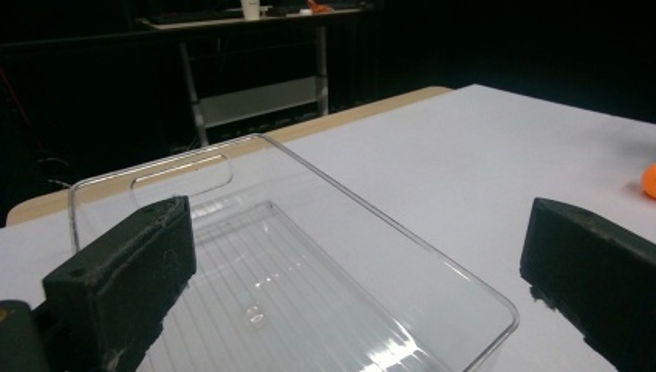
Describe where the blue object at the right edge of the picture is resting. The object at the right edge is orange, not blue, and it rests on the white surface.
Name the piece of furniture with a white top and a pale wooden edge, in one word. Table
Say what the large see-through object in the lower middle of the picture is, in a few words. A clear plastic bin
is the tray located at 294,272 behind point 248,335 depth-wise Yep
